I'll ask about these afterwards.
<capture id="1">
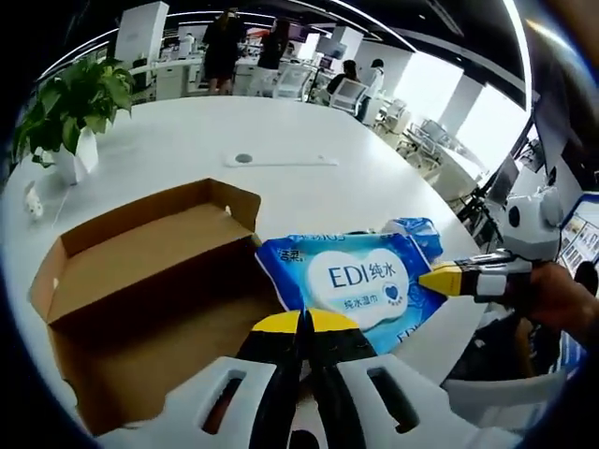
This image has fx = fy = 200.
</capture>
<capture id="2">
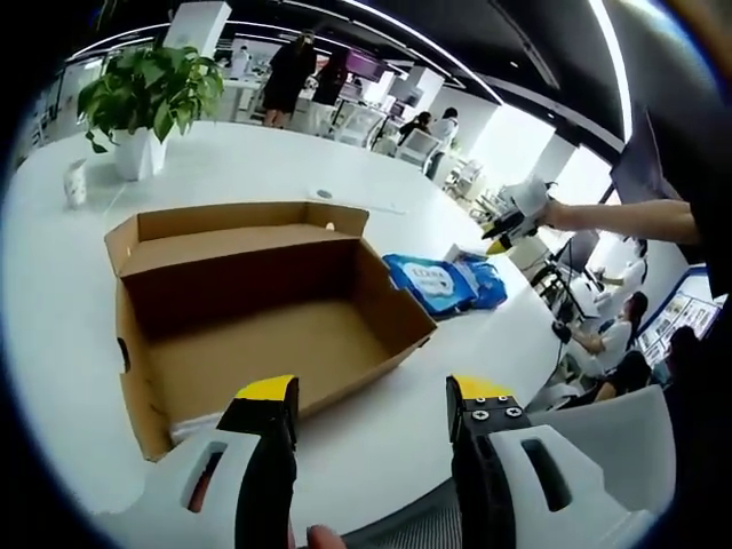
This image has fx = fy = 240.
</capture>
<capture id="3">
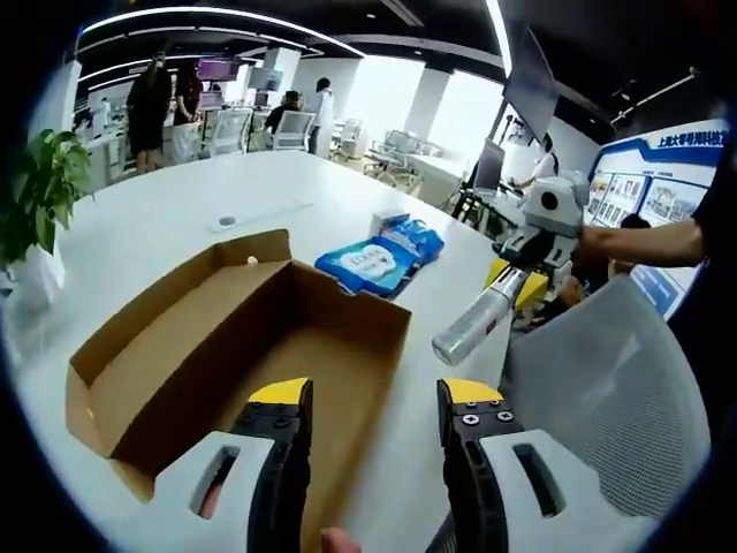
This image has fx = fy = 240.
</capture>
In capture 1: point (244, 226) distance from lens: 208 mm
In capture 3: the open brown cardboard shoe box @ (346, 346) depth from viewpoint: 303 mm
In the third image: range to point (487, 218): 2010 mm
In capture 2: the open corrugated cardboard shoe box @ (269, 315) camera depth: 270 mm
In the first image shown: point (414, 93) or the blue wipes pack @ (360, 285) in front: The blue wipes pack @ (360, 285)
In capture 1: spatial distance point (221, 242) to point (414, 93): 5619 mm
